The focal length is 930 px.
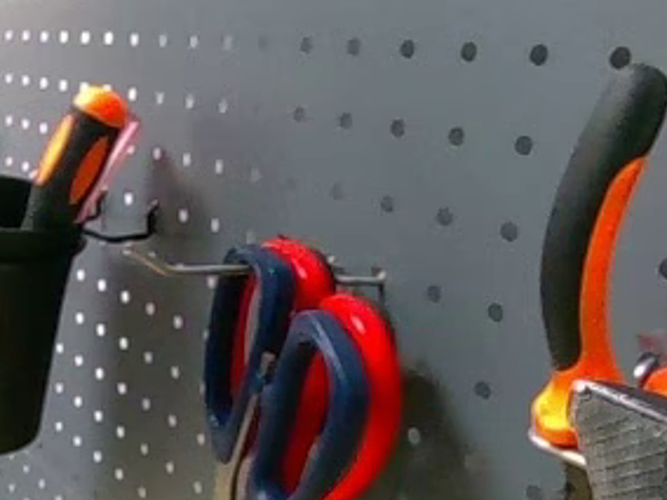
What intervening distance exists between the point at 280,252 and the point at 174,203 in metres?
0.12

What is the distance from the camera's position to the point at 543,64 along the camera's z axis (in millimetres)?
279

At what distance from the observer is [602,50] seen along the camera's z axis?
0.27 meters

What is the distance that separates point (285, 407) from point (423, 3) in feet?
0.44

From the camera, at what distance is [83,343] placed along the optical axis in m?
0.51

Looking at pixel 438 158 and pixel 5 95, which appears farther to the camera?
pixel 5 95

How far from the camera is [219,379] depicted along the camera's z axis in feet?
1.09

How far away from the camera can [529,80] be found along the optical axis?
28.2 centimetres

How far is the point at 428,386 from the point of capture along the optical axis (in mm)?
316

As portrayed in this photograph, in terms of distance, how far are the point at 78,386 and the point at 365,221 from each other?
0.845 ft

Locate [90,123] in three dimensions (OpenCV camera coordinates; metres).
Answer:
(-0.102, -0.054, 0.388)

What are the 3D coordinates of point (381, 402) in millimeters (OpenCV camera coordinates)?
(15, 48, 294)

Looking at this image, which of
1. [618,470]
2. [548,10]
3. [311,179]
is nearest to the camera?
[618,470]

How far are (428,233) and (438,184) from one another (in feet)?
0.05

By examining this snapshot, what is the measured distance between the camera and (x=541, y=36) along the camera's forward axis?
0.28 metres

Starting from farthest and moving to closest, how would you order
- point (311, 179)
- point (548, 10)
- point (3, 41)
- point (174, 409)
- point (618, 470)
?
point (3, 41) > point (174, 409) > point (311, 179) > point (548, 10) > point (618, 470)

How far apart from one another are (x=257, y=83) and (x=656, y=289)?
17.9 cm

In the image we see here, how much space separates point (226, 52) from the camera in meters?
0.39

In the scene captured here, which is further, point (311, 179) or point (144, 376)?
point (144, 376)

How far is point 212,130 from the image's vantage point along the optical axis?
40.0cm

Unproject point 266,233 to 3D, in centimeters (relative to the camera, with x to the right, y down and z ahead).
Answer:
(-2.7, -0.6, 37.6)

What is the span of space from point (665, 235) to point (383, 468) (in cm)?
13.2

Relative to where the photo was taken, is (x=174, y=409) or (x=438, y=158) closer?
(x=438, y=158)
